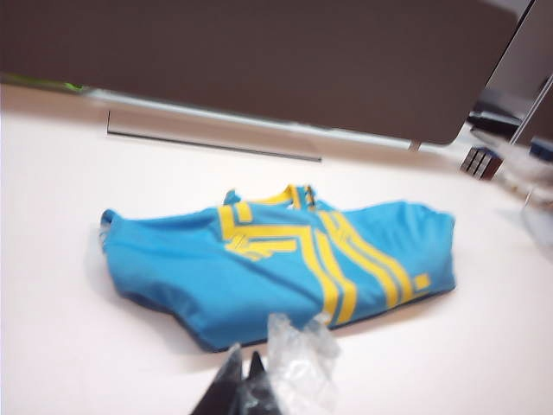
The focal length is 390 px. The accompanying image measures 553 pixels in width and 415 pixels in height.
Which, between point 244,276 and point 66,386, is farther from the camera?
point 244,276

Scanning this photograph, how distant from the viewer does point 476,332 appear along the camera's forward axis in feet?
1.447

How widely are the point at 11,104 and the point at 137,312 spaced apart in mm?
445

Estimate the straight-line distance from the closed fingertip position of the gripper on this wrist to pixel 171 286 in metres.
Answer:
0.252

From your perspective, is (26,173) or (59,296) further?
(26,173)

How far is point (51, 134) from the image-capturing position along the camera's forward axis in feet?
1.790

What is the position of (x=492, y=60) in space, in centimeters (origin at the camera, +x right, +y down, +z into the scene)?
(44.9, -31.7, 84.7)

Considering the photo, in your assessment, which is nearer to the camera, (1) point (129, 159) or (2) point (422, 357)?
(2) point (422, 357)

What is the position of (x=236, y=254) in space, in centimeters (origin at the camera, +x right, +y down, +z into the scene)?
(-4.8, 4.6, 39.2)

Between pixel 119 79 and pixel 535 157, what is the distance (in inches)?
34.78

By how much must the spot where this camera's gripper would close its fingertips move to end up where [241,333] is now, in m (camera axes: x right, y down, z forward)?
(-0.026, 0.067, 0.236)

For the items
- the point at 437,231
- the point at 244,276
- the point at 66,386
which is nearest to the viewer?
the point at 66,386

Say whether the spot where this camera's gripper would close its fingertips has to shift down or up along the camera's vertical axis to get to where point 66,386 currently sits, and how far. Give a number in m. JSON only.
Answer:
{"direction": "down", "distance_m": 0.085}

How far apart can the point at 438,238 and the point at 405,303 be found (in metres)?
0.108

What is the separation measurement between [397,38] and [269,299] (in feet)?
2.015

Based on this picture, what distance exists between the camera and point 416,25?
74.6cm

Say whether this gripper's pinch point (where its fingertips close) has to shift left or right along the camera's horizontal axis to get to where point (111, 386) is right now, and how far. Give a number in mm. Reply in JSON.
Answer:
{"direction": "left", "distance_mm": 114}

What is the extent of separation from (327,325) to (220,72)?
512mm

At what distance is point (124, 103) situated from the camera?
70.1 centimetres

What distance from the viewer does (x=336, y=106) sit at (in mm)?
815

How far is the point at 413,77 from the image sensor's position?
0.817 metres

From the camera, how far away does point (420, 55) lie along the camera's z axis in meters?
0.790

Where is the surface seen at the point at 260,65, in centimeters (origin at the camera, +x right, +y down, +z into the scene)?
(-4.3, -26.1, 71.6)

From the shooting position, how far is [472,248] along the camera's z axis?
0.610 metres

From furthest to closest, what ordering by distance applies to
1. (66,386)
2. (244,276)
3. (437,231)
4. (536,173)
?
(536,173)
(437,231)
(244,276)
(66,386)

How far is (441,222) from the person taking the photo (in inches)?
21.39

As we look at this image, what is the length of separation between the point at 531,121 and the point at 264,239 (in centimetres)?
89.4
